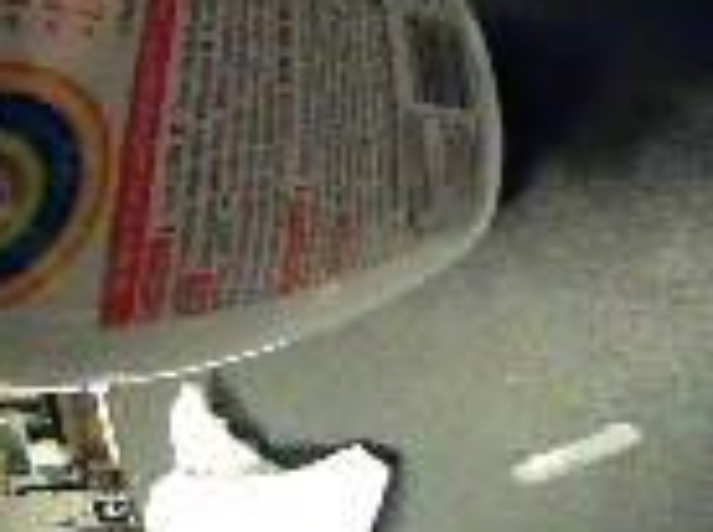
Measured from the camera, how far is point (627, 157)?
0.351 ft

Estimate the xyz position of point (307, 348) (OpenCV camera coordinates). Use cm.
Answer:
(-2.7, 4.9, 24.2)

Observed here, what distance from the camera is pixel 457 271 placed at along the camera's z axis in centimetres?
16.2

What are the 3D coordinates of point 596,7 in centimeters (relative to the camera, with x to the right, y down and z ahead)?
(8.6, -7.7, 9.9)

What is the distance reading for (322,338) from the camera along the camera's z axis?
0.755ft

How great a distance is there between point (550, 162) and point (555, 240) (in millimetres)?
27

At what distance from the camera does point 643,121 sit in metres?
0.100

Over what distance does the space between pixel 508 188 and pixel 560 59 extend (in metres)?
0.051

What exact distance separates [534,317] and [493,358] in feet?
0.080

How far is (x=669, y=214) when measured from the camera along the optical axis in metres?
0.102

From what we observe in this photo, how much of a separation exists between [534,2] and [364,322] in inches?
6.43

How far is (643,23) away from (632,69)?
0.016 meters

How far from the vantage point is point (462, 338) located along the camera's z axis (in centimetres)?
16.5

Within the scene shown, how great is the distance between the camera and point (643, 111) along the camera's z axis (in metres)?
0.099

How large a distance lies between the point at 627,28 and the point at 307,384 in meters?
0.236

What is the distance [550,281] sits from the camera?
0.135 meters

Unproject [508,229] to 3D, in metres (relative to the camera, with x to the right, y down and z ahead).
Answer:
(0.055, -0.010, 0.142)

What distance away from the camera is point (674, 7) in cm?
8.1
